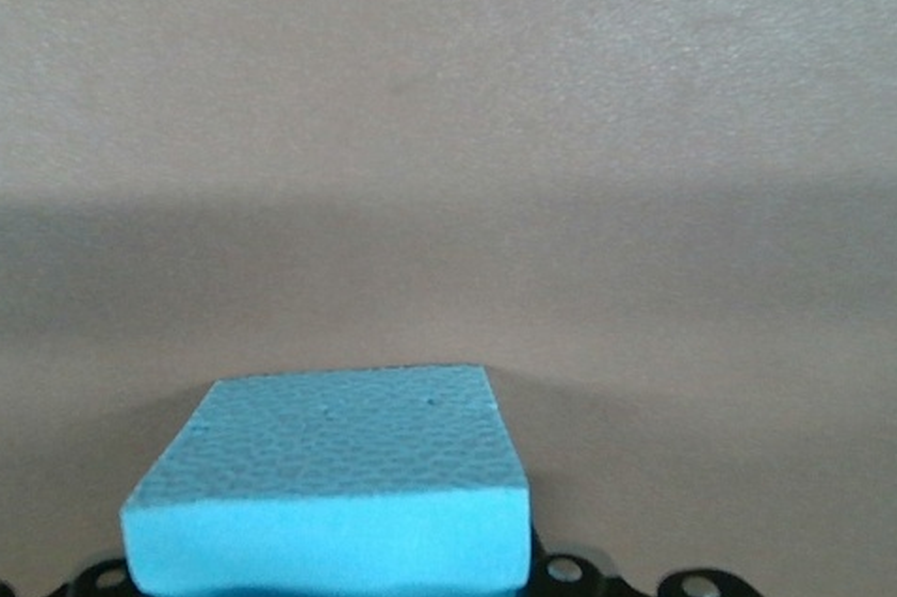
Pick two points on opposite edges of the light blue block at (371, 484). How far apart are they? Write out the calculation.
Physical span ≈ 5.7 cm
Edges: (128, 499), (525, 476)
Apparent span = √((525 − 128)² + (499 − 476)²) = 398 px
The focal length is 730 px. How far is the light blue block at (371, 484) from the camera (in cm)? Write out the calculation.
Depth = focal length × physical span ÷ apparent span = 730 × 5.7 ÷ 398 = 10.5 cm
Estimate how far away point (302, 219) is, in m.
0.16
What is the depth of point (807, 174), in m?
0.16
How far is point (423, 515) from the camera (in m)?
0.10
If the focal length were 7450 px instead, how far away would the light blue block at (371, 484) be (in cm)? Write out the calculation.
Depth = focal length × physical span ÷ apparent span = 7450 × 5.7 ÷ 398 = 106.7 cm
